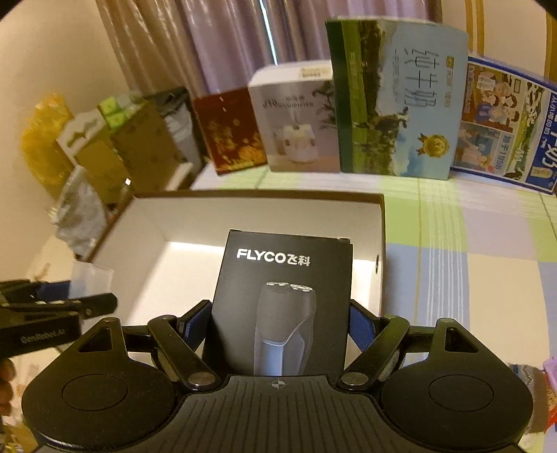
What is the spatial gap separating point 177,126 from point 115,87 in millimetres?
715

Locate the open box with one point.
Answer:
[377, 223]

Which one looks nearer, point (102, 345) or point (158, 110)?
point (102, 345)

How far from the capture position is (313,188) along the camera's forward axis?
434 millimetres

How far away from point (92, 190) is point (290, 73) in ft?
2.95

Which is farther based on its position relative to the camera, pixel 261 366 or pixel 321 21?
pixel 321 21

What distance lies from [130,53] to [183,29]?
1.576 feet

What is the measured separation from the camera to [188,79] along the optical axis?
1.17 metres

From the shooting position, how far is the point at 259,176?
18.97 inches

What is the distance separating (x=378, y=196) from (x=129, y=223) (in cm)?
32.6

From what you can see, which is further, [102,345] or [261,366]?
[261,366]

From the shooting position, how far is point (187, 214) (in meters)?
0.34

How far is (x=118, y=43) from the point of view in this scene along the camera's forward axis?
1032 mm

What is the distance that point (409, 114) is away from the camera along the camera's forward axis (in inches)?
12.49

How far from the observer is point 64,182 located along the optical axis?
981 mm

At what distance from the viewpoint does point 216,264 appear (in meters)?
0.37

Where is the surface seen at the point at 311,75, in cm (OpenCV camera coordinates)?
(4.9, -24.6, 32.8)

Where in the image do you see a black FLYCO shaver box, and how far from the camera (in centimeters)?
(283, 300), 12.0 centimeters

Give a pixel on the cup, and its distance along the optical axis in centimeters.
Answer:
(90, 279), 18.6 centimeters

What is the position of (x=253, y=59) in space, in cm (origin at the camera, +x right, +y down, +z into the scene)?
(-12.2, -92.1, 108.2)
